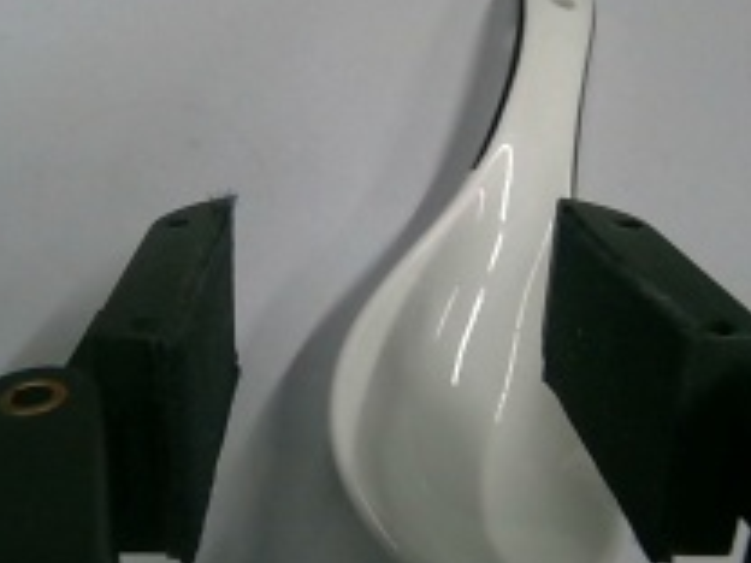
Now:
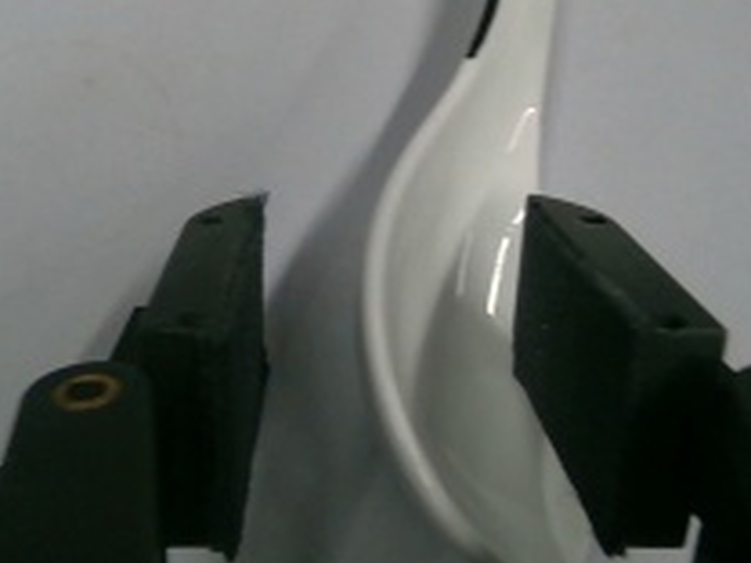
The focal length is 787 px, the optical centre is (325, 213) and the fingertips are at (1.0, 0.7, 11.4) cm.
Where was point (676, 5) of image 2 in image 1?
[701, 138]
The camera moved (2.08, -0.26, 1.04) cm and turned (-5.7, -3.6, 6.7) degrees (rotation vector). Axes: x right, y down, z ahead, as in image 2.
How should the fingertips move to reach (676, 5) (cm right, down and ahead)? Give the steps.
In image 1: (701, 138)
Lens distortion: small
Corrected for the turn = (701, 138) rotated by (5.7, 3.6, -6.7) degrees = (754, 5)
Parallax in x = 754 − 676 = 78 px
Pixels from centre = 754 − 325 = 429 px
Depth = (focal length × move right − pixels from centre × move ahead) / parallax = (787 × 2.08 − 429 × 1.04) / 78 = (1636.96 − 446.16) / 78 = 1190.8 / 78 = 15.3 cm
Right of the camera = (x − centre x) × depth / focal length = (676 − 325) × 15.3 / 787 = 6.8 cm
Down from the camera = (y − centre y) × depth / focal length = (5 − 213) × 15.3 / 787 = -4.0 cm
From the fingertips = (right, down, depth) − fingertips = (6.8, -4.0, 15.3) − (1.0, 0.7, 11.4) = (5.8, -4.7, 3.9) cm
Between the fingers? no
